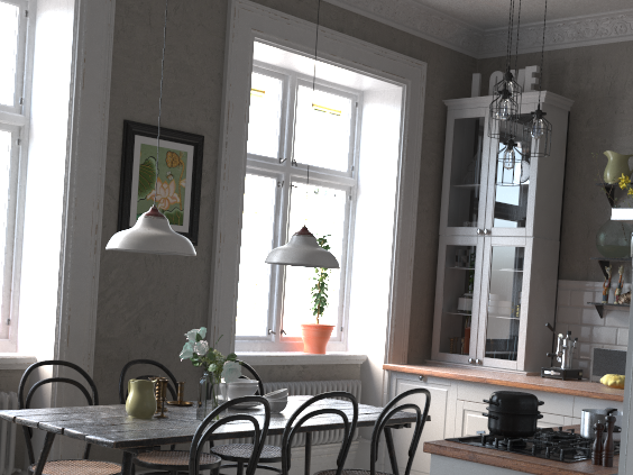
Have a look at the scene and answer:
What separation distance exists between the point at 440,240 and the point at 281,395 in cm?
266

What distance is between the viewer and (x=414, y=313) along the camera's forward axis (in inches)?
278

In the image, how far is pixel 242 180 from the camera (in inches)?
232

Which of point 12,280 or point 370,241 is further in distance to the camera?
point 370,241

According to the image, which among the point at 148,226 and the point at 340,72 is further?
the point at 340,72

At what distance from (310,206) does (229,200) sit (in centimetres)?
604

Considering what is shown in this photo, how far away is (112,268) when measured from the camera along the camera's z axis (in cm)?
531

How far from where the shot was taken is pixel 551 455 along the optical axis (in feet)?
10.3

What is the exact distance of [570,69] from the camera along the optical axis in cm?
695

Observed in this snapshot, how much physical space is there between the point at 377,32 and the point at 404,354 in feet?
7.23

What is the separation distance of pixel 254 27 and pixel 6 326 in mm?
2189

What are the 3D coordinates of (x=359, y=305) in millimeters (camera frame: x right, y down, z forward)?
(307, 486, 7036)

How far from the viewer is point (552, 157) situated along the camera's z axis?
6.72 m

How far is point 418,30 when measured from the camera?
7019 millimetres

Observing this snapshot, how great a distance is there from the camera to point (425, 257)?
7135 millimetres

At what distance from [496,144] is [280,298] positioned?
183 cm

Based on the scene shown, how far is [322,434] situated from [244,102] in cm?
224

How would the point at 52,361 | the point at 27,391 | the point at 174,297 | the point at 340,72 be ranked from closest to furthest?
the point at 52,361 < the point at 27,391 < the point at 174,297 < the point at 340,72

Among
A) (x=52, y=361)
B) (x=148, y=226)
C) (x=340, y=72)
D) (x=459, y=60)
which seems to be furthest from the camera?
(x=459, y=60)

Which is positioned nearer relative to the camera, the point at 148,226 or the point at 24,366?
the point at 148,226

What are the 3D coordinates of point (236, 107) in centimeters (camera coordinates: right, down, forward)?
(-45, -74, 585)

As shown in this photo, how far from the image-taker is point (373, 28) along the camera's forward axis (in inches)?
264

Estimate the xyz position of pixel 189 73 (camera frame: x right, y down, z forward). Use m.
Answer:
(-0.70, -0.90, 5.66)
